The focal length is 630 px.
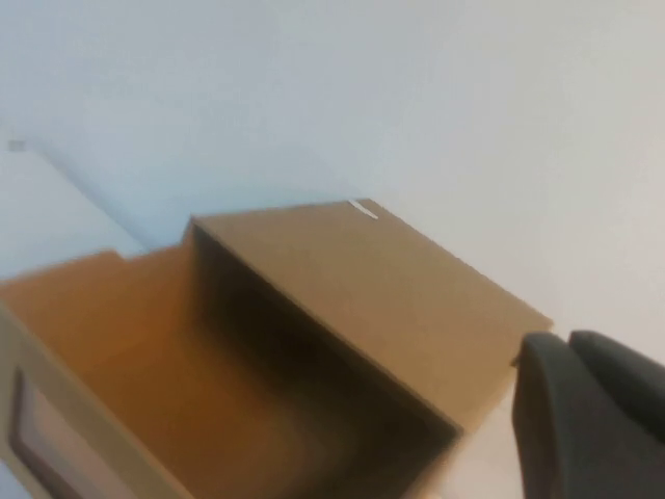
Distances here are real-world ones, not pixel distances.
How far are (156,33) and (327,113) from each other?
0.273m

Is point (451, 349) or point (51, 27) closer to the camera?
point (451, 349)

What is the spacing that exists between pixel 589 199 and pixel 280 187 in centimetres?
37.5

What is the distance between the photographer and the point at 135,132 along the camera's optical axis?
913 millimetres

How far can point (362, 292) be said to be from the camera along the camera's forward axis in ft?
1.836

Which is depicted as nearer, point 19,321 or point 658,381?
point 658,381

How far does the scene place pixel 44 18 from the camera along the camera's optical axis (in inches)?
36.72

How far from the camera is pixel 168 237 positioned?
941mm

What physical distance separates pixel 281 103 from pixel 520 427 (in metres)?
0.717

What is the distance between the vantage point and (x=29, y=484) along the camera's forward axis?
42.5 centimetres

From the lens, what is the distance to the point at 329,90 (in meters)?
0.757

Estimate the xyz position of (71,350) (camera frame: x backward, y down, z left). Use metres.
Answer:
(-0.466, 0.070, 0.186)

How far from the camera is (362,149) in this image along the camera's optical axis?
0.761m

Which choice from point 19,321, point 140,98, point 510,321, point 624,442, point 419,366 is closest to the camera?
point 624,442

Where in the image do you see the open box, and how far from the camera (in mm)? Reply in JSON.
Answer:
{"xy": [364, 282], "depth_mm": 582}

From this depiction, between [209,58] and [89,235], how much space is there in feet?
1.038

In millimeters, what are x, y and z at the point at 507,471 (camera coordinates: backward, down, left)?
(-777, 264, -225)

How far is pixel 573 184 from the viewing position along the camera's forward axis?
0.672m
